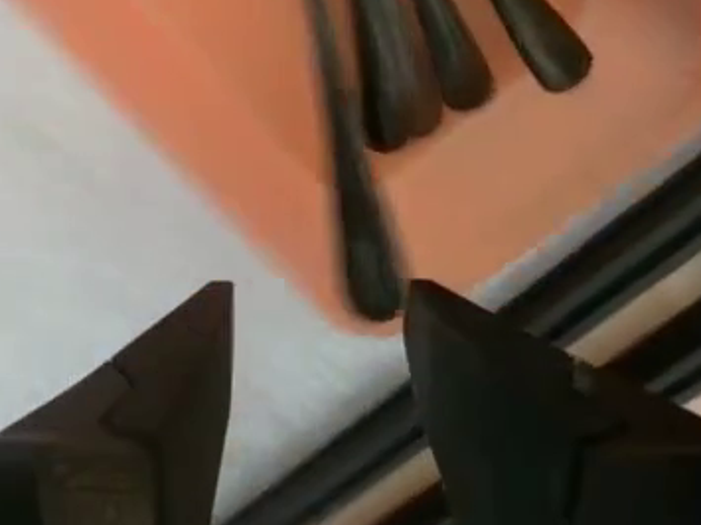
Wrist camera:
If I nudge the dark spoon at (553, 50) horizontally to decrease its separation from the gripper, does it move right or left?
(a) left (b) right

a

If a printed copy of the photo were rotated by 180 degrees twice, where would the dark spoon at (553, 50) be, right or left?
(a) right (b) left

a

